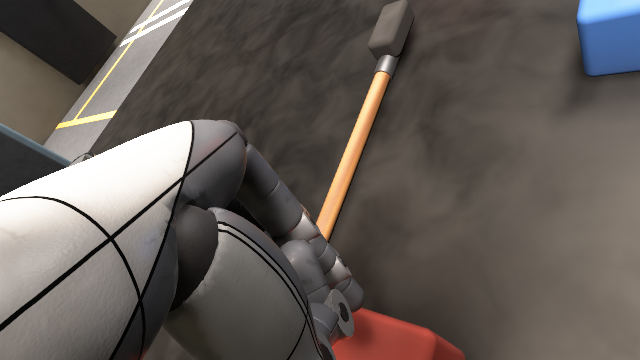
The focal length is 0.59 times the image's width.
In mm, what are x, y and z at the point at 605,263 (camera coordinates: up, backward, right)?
(-44, -203, 152)

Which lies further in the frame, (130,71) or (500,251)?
(130,71)

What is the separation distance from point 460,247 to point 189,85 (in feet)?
2.040

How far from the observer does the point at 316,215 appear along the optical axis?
0.346 m

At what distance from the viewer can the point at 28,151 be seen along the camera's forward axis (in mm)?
2260

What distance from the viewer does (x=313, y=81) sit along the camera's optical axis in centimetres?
47.0

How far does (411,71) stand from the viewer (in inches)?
14.72

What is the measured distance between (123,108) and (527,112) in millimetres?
889

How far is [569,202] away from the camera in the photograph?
22.9 centimetres

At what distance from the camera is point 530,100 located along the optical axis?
28.0 centimetres

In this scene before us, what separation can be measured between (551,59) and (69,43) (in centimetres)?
690.4

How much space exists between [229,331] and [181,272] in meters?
0.017

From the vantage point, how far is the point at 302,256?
14.1 centimetres

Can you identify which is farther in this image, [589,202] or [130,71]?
[130,71]

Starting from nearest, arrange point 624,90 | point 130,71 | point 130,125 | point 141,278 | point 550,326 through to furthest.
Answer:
point 141,278 < point 550,326 < point 624,90 < point 130,125 < point 130,71

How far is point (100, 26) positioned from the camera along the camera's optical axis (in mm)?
5953

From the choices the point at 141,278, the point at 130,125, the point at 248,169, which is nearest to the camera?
the point at 141,278

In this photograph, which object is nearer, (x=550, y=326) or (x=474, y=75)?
(x=550, y=326)

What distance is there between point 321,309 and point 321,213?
18.9 cm

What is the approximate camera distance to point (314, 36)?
1.742 feet

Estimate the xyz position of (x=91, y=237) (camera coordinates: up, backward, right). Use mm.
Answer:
(-9, -62, -37)

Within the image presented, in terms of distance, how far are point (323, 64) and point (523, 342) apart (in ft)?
1.224

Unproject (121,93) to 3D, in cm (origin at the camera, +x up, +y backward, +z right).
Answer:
(102.1, -449.8, -234.2)
